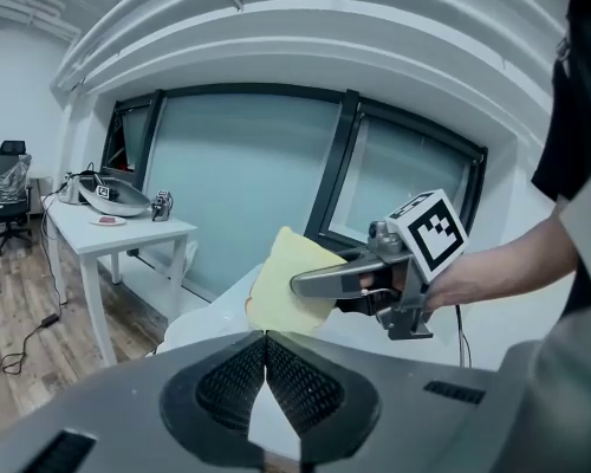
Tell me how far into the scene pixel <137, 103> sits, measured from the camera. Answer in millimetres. 1174 millimetres
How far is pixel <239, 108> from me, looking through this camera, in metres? 1.077 metres
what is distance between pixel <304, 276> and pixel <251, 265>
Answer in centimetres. 109.2 centimetres
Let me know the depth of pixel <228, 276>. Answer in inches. 50.6 inches
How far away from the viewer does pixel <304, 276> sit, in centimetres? 19.7 centimetres
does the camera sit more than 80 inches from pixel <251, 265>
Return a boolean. false
